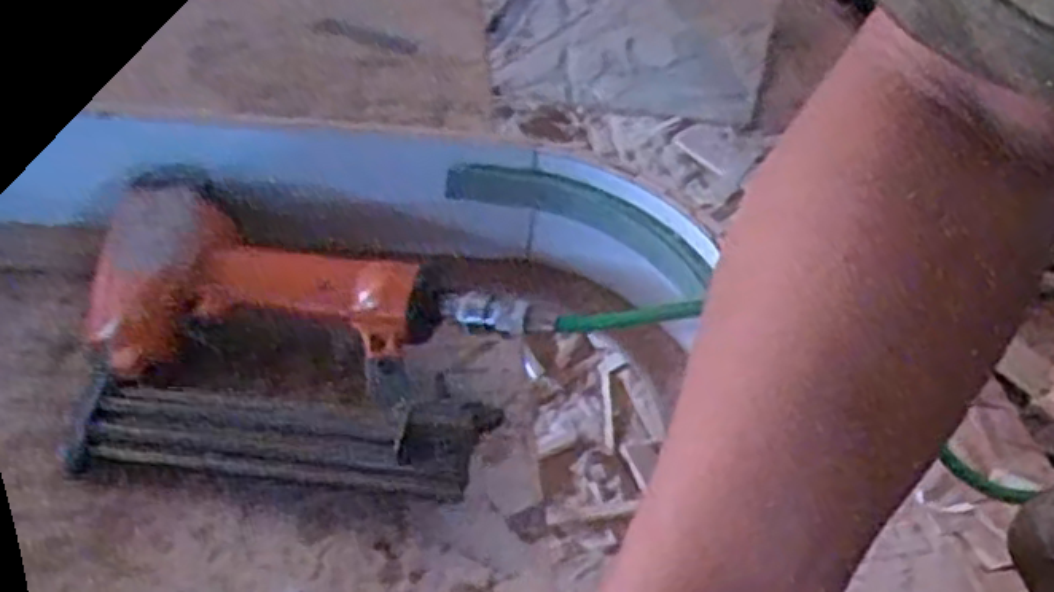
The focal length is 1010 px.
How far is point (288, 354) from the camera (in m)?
0.517
